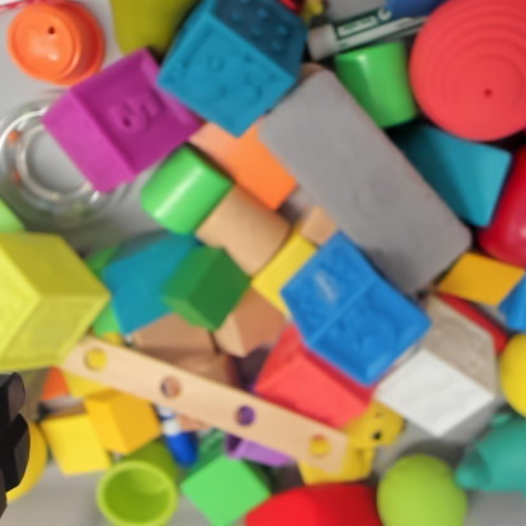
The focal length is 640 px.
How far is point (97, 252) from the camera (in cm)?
42.3
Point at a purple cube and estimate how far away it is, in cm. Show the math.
Position in the image: (123, 115)
Edge pixels: (88, 79), (154, 164)
Apparent span = √((154 - 88)² + (164 - 79)²) = 108 px
Physical span ≈ 5.4 cm
Distance from the camera = focal length · physical span / apparent span = 640 · 5.4 / 108 = 32.0 cm
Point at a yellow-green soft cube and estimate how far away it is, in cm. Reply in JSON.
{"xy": [19, 299], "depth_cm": 33.3}
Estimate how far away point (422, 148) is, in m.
0.378
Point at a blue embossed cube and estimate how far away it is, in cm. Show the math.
Position in the image: (353, 309)
Edge pixels: (302, 268), (397, 359)
Apparent span = √((397 - 302)² + (359 - 268)²) = 132 px
Physical span ≈ 7.4 cm
Distance from the camera = focal length · physical span / apparent span = 640 · 7.4 / 132 = 35.9 cm
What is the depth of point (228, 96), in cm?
33.5
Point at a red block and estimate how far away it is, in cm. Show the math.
Position in the image: (310, 381)
Edge pixels: (268, 355), (350, 422)
Apparent span = √((350 - 268)² + (422 - 355)²) = 106 px
Physical span ≈ 6.7 cm
Distance from the camera = focal length · physical span / apparent span = 640 · 6.7 / 106 = 40.5 cm
